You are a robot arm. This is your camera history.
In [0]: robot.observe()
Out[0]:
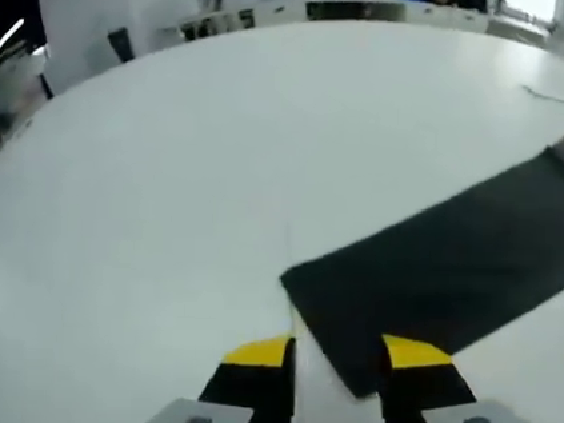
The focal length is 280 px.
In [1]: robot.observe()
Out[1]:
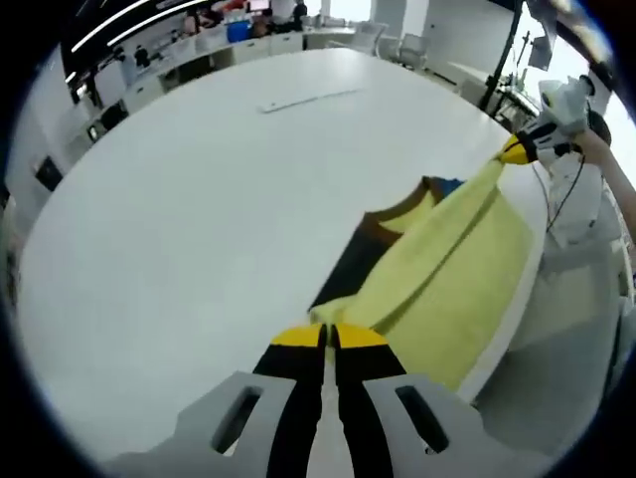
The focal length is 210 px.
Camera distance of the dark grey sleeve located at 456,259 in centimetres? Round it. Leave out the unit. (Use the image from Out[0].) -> 15
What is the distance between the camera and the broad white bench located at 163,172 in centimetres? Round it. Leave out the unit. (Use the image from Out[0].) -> 27
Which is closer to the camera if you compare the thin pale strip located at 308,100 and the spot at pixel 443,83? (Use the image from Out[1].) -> thin pale strip located at 308,100
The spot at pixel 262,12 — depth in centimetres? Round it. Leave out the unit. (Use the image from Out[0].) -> 175
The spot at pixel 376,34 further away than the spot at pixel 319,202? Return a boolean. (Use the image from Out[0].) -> true
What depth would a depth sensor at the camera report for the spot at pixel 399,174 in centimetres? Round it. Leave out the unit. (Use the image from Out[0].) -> 22
